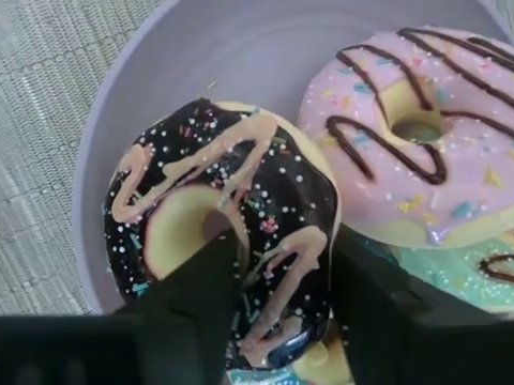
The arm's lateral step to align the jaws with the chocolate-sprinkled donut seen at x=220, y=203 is 19mm left.
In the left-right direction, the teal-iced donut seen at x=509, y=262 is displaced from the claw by 78mm right.
